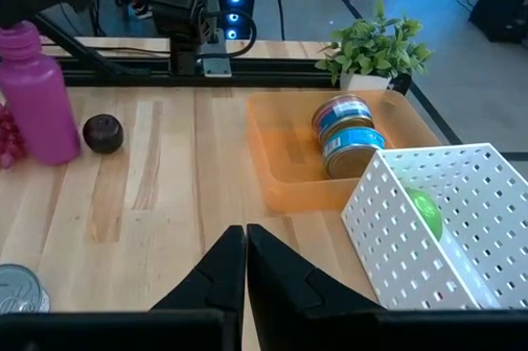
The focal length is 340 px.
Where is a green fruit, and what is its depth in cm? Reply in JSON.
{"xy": [426, 205], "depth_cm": 37.2}
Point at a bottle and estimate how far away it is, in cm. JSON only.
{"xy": [28, 73], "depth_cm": 39.7}
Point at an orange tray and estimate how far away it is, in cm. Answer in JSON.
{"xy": [298, 188], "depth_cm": 41.0}
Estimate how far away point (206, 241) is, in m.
0.419
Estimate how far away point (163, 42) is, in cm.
72.6
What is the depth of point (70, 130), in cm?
46.8
